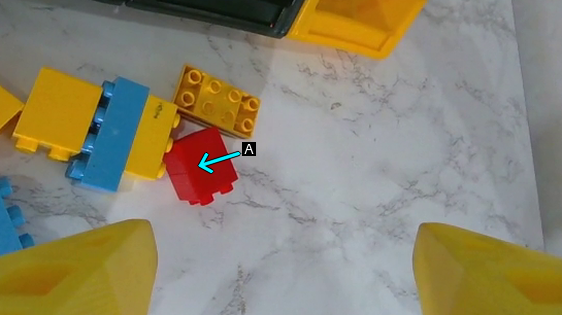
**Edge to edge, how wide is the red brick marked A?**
~4.1 centimeters

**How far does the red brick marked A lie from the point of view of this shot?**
~25.1 centimeters

